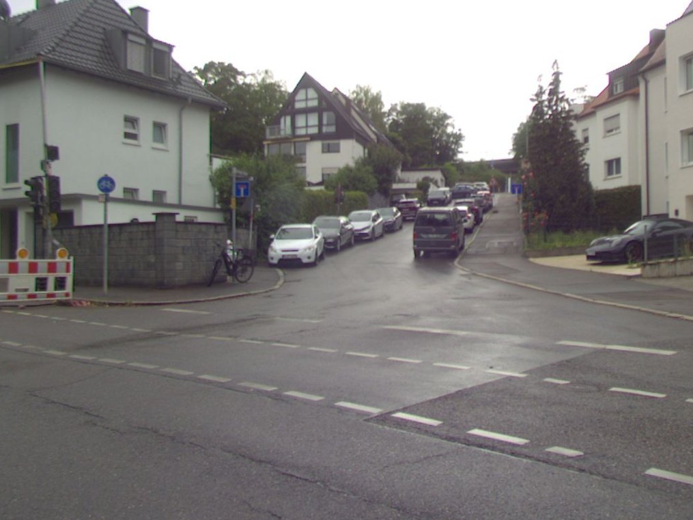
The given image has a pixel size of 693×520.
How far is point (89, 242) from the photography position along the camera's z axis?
20320 mm

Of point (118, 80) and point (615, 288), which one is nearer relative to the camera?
point (615, 288)

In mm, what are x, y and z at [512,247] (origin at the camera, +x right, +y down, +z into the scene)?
(7584, -559, 30490)

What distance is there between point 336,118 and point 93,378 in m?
46.3

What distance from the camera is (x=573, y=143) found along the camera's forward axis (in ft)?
105

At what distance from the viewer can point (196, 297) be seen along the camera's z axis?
54.5 ft

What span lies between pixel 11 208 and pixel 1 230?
3.32ft

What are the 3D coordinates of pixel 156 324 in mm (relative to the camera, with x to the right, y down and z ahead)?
(-3323, 1097, 12510)

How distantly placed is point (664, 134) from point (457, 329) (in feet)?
82.1

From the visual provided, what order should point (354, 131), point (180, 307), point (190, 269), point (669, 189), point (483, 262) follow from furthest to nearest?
1. point (354, 131)
2. point (669, 189)
3. point (483, 262)
4. point (190, 269)
5. point (180, 307)

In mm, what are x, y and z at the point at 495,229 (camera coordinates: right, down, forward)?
(9003, -1773, 40410)

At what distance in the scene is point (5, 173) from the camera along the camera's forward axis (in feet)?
88.6

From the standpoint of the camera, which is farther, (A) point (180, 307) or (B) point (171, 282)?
(B) point (171, 282)

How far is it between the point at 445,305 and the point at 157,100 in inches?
793

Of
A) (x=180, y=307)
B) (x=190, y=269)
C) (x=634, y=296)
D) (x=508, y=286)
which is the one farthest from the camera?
(x=190, y=269)

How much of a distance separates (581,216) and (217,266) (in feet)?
60.5

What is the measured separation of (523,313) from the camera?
39.0 feet

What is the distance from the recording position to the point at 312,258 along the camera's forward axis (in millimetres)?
25128

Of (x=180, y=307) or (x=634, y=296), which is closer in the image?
(x=634, y=296)

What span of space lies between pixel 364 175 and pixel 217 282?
3048 centimetres

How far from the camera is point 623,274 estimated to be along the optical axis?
17972 mm

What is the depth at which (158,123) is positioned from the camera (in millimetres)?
29790

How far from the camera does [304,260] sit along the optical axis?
981 inches
